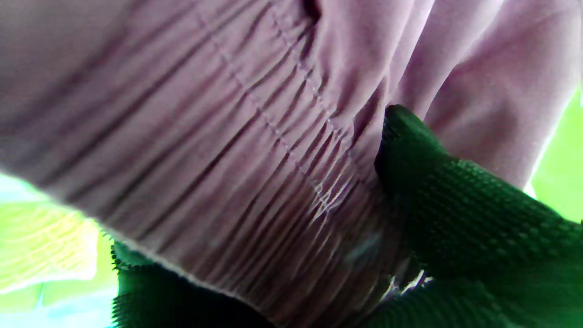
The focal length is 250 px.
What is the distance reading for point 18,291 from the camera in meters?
0.51

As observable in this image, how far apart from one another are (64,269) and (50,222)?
0.367ft

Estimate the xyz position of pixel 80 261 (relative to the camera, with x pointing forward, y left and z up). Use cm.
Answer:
(52.6, 44.3, -20.3)

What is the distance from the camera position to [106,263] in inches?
20.54

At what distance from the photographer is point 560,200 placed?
0.55 metres

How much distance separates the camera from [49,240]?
539 mm

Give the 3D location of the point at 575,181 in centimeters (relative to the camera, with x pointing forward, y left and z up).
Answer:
(55.3, -65.5, -3.4)

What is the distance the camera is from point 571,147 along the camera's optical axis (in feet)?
1.87

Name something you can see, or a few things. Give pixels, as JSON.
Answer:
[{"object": "shorts", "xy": [255, 150]}]

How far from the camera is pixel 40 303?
0.50m

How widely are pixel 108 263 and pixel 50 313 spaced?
142 mm

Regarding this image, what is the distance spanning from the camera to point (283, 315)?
0.244 feet

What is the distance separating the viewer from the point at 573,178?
1.823 ft
